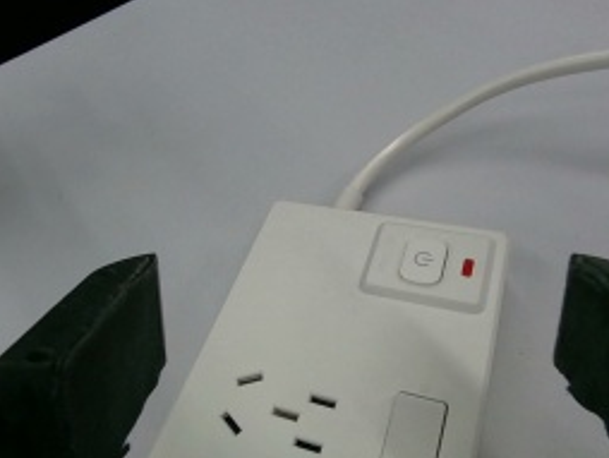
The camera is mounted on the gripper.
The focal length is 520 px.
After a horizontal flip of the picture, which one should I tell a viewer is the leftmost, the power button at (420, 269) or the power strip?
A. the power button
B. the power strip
A.
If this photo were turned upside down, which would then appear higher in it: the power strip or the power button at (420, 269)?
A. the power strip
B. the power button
A.
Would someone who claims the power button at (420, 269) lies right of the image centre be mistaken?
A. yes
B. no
B.
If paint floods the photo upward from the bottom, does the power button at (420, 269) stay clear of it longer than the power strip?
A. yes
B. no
A.
